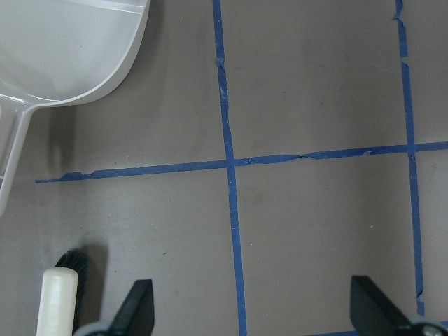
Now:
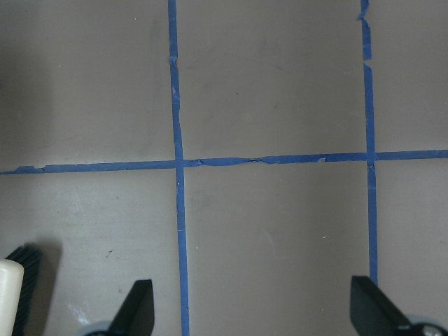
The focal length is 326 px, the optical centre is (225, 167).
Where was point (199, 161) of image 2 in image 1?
[249, 159]
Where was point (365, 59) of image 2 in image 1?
[402, 56]
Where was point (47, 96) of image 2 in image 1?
[92, 101]
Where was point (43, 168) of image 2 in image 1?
[92, 173]
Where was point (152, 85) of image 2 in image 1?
[200, 87]
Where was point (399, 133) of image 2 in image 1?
[436, 125]
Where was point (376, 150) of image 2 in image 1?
[416, 142]
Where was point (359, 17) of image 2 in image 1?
[395, 18]
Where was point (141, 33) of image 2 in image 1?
[187, 36]
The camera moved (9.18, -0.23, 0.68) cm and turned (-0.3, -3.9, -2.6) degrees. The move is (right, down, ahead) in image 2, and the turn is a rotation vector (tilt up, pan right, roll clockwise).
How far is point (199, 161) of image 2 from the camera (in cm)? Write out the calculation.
Match in image 1: (249, 159)
Lens distortion: small
With the camera's turn undone = (249, 159) rotated by (0.3, 3.9, 2.6) degrees = (272, 159)
Parallax in x = 272 - 199 = 73 px
Pixels from centre = 272 - 225 = 47 px
Depth = (focal length * move right - pixels from centre * move ahead) / parallax = (326 * 9.18 - 47 * 0.68) / 73 = (2992.68 - 31.96) / 73 = 2960.72 / 73 = 40.6 cm
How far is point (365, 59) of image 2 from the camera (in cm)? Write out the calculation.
Match in image 1: (402, 56)
Lens distortion: small
With the camera's turn undone = (402, 56) rotated by (0.3, 3.9, 2.6) degrees = (437, 58)
Parallax in x = 437 - 365 = 72 px
Pixels from centre = 437 - 225 = 212 px
Depth = (focal length * move right - pixels from centre * move ahead) / parallax = (326 * 9.18 - 212 * 0.68) / 72 = (2992.68 - 144.16) / 72 = 2848.52 / 72 = 39.6 cm
